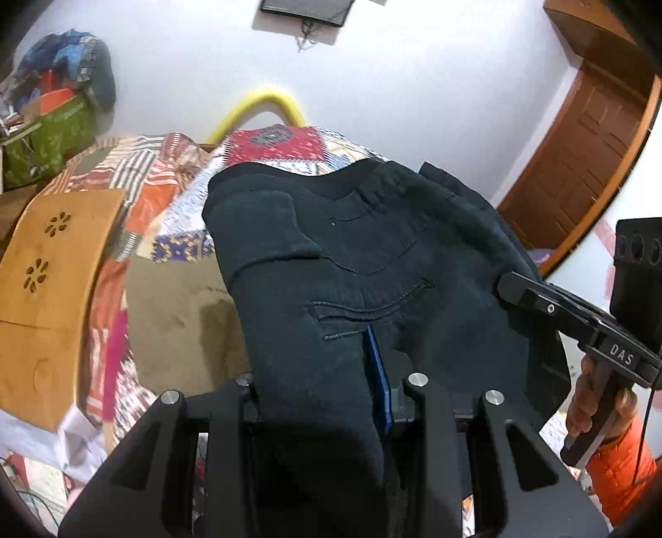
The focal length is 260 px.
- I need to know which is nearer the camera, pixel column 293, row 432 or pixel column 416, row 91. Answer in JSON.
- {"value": "pixel column 293, row 432"}
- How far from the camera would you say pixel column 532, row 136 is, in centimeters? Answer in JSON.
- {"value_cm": 152.3}
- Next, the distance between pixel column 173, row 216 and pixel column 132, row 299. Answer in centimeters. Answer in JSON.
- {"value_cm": 23.8}
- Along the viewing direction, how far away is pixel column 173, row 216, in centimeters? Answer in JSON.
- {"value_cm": 42.6}
